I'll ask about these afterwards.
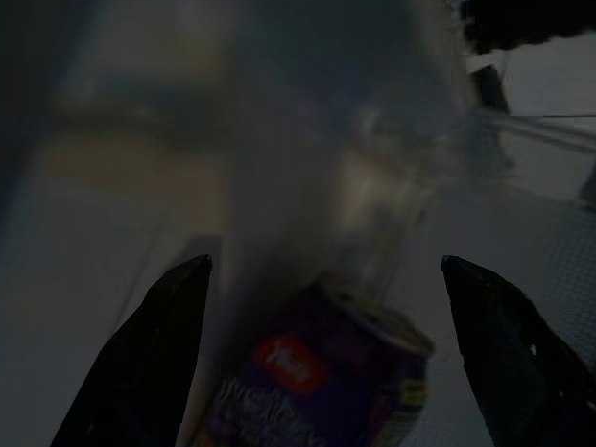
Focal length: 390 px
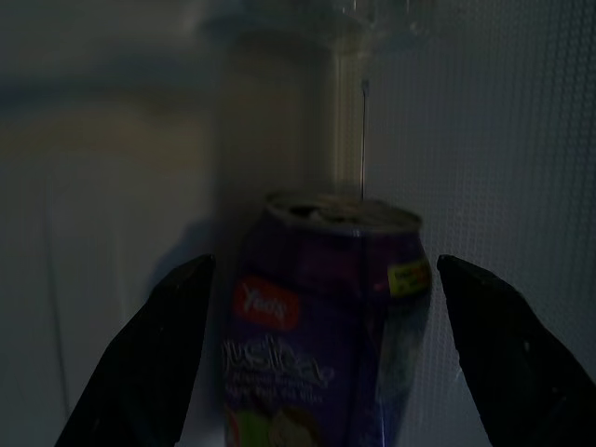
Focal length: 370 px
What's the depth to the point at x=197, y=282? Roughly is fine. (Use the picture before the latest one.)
The distance between the lens and the point at x=197, y=282 is 10 centimetres.
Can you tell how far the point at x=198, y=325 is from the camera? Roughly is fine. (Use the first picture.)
Measured from the camera, the point at x=198, y=325 is 10 centimetres away.
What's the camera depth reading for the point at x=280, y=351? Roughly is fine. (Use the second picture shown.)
The point at x=280, y=351 has a depth from the camera of 9 centimetres.
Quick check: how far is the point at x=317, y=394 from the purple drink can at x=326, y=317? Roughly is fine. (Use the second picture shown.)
As the crow flies, the point at x=317, y=394 to the purple drink can at x=326, y=317 is 2 centimetres.
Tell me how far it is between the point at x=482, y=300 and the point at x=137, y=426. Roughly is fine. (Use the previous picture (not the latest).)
Measured in 3D, the distance from the point at x=482, y=300 to the point at x=137, y=426 is 8 centimetres.
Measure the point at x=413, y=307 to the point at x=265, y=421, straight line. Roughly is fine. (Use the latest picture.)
Measured point to point, the point at x=413, y=307 and the point at x=265, y=421 are 5 centimetres apart.
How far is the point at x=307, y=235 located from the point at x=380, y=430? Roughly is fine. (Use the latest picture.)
A string stretched from the point at x=307, y=235 to the point at x=380, y=430 would measure 5 centimetres.
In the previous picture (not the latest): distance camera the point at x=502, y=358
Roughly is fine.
The camera depth at the point at x=502, y=358 is 8 centimetres.
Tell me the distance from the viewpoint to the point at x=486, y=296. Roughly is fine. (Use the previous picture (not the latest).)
Looking through the camera, the point at x=486, y=296 is about 9 centimetres away.
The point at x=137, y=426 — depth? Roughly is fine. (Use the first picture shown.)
Relative to the camera, the point at x=137, y=426 sits at a depth of 6 centimetres.
